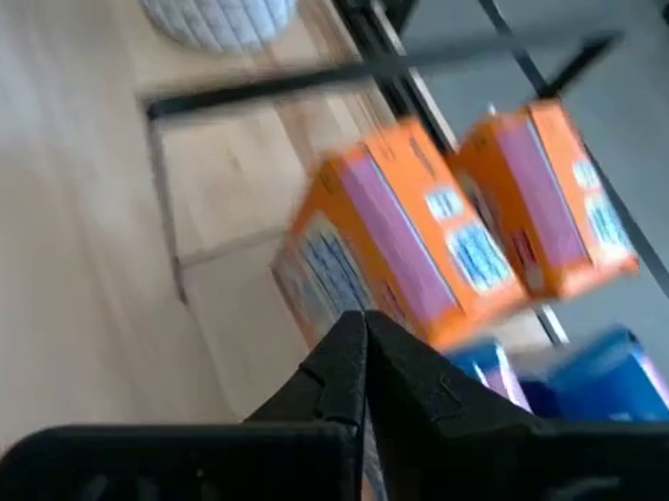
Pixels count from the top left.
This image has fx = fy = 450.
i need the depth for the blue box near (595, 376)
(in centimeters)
It's about 13.6 centimeters away.
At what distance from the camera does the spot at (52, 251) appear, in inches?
Its depth is about 10.5 inches.
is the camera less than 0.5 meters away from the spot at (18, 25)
yes
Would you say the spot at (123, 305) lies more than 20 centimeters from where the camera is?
yes
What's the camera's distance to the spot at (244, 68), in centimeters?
The spot at (244, 68) sits about 35.2 centimeters away.
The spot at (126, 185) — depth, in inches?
The depth is 11.6 inches.
